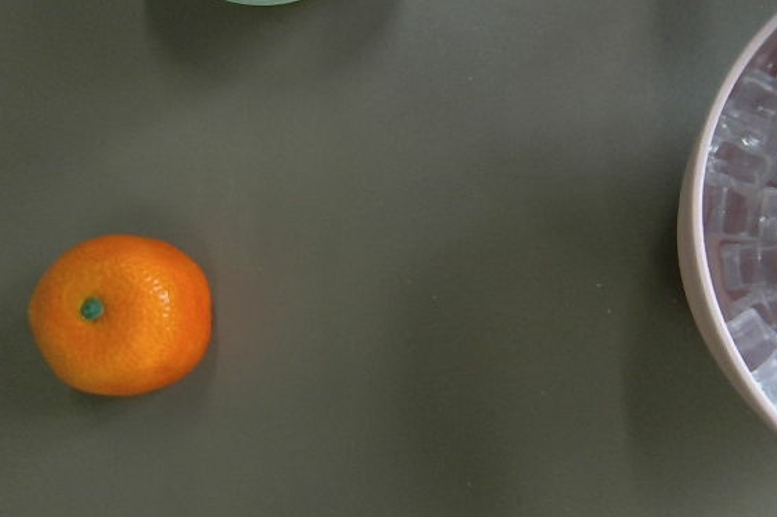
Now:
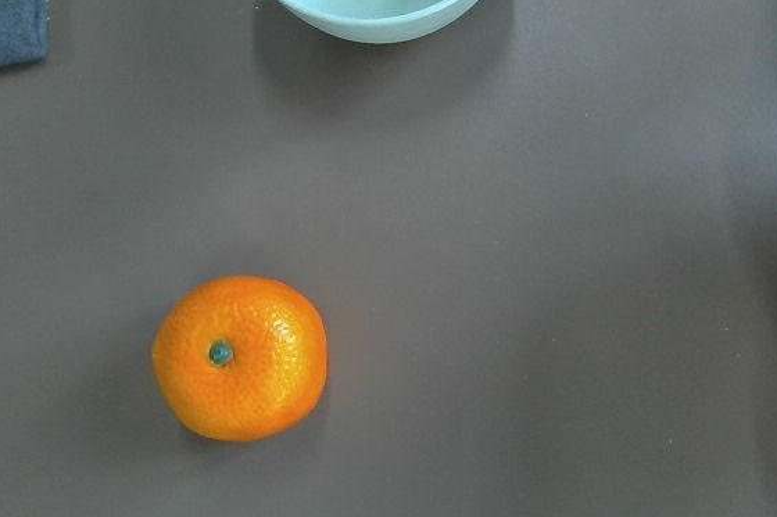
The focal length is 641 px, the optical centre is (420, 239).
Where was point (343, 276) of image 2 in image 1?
[231, 237]
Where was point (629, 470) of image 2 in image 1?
[502, 421]
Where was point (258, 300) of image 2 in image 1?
[130, 257]
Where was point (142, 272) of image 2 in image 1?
[33, 234]
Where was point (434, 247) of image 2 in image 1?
[321, 208]
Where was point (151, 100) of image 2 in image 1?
[43, 63]
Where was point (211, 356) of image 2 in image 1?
[82, 312]
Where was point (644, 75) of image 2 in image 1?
[527, 39]
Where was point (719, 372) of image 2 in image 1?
[590, 326]
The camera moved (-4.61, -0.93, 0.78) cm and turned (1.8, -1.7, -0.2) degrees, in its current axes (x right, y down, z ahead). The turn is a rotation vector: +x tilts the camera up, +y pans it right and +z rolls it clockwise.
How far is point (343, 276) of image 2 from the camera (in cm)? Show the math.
In image 1: (231, 237)
Lens distortion: small
Corrected for the turn = (231, 237) rotated by (-1.8, 1.7, 0.2) degrees = (251, 256)
Shift in x = 251 - 343 = -92 px
Pixels from centre = 251 - 420 = -169 px
Depth = (focal length * move right - pixels from centre * move ahead) / shift = (641 * (-4.61) - (-169) * 0.78) / (-92) = (-2955.01 - (-131.82)) / (-92) = -2823.19 / (-92) = 30.7 cm
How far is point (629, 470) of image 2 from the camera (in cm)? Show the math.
In image 1: (502, 421)
Lens distortion: small
Corrected for the turn = (502, 421) rotated by (-1.8, 1.7, 0.2) degrees = (522, 444)
Shift in x = 522 - 629 = -107 px
Pixels from centre = 522 - 420 = 102 px
Depth = (focal length * move right - pixels from centre * move ahead) / shift = (641 * (-4.61) - 102 * 0.78) / (-107) = (-2955.01 - 79.56) / (-107) = -3034.57 / (-107) = 28.4 cm
